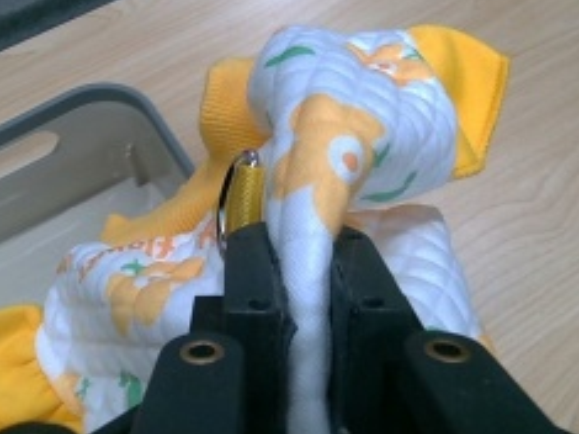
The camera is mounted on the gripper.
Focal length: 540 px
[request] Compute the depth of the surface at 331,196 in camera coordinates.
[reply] 9.6 centimeters.
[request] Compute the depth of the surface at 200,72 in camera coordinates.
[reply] 42.8 centimeters.
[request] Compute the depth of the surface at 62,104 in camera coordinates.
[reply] 29.9 centimeters.
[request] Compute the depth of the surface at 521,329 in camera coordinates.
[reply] 33.6 centimeters.
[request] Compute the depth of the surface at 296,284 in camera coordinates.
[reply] 9.1 centimeters.
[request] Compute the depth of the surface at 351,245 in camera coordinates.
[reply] 9.9 centimeters.
